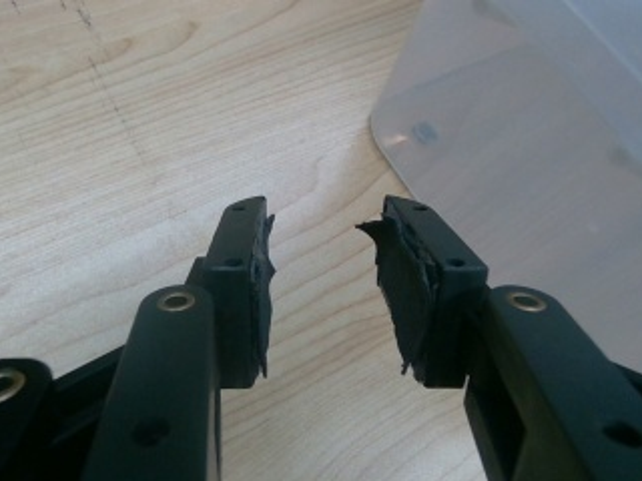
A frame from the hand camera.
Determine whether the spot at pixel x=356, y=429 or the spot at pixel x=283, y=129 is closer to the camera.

The spot at pixel x=356, y=429

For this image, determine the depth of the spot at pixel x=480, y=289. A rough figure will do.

Approx. 3 inches

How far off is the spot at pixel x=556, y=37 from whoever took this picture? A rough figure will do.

Approx. 5 inches

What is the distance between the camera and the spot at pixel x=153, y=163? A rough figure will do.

Approx. 7 inches

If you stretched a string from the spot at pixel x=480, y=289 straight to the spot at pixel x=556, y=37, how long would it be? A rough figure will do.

Approx. 3 inches

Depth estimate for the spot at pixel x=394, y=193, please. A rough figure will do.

Approx. 8 inches

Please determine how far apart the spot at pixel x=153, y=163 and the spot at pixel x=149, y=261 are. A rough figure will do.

Approx. 2 inches

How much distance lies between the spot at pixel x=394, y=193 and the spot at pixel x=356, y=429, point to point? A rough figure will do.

Approx. 4 inches

